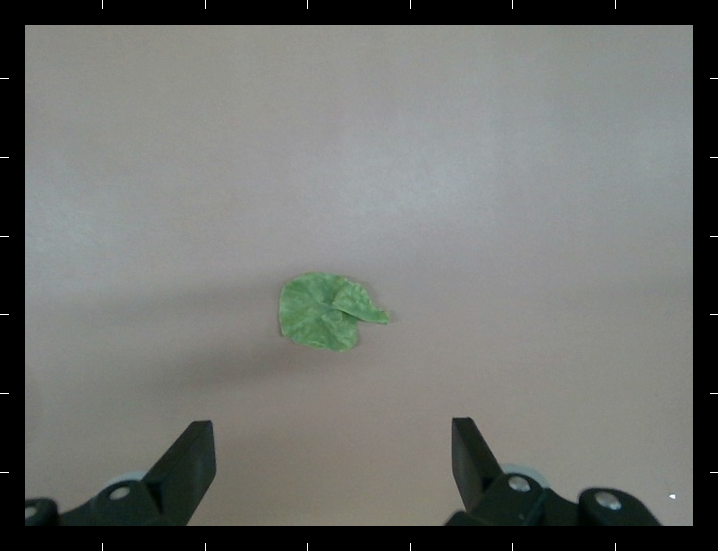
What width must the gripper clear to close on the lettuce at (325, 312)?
0.099m

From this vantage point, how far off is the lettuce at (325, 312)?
0.531m

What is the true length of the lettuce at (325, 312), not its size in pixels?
0.145m

